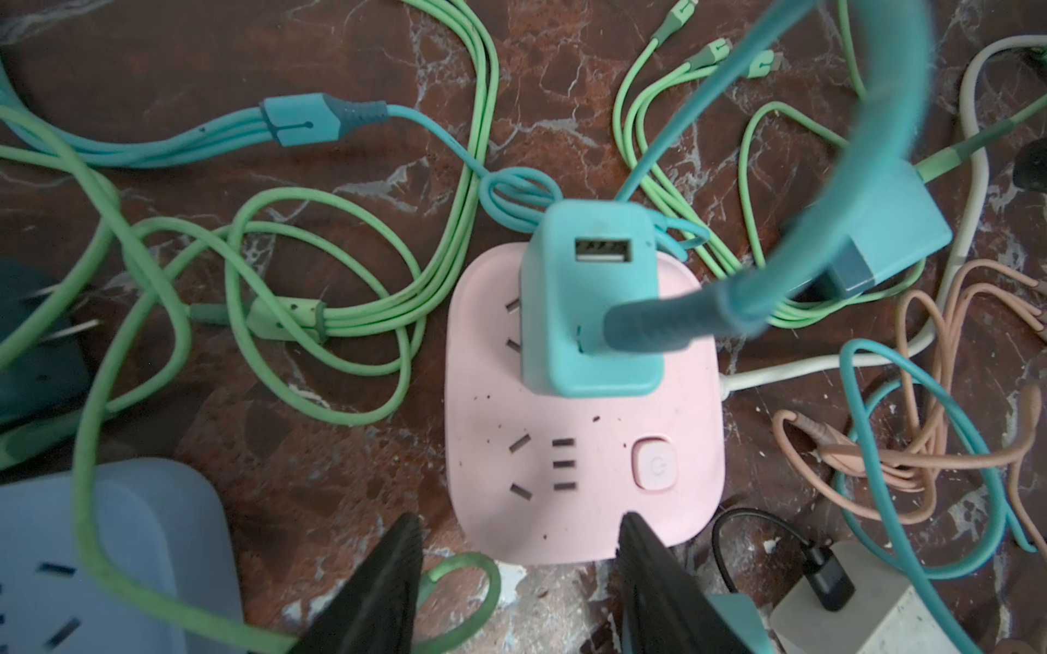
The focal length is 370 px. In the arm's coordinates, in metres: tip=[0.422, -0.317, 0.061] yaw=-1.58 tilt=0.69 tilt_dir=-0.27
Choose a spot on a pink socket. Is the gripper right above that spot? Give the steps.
Pink socket: pixel (595, 431)
Where the gripper would land: (505, 516)
Offset right in the picture ≈ 0.030 m
Offset up in the picture ≈ 0.023 m
Picture right, in the arm's axes = (cos(yaw), sin(yaw)) = (cos(-1.58), sin(-1.58)) = (-0.009, -1.000)
Picture up, in the arm's axes = (-sin(yaw), cos(yaw)) = (1.000, -0.009)
Move = offset right * picture right + offset up * picture up = 0.030 * (-0.009, -1.000) + 0.023 * (1.000, -0.009) = (0.023, -0.030) m
Goal = tip + move = (0.422, -0.317) + (0.023, -0.030) = (0.445, -0.347) m
Distance to move = sqrt(0.023^2 + (-0.030)^2) = 0.038 m
Lined up (within 0.02 m)? 0.038 >= 0.02, so no
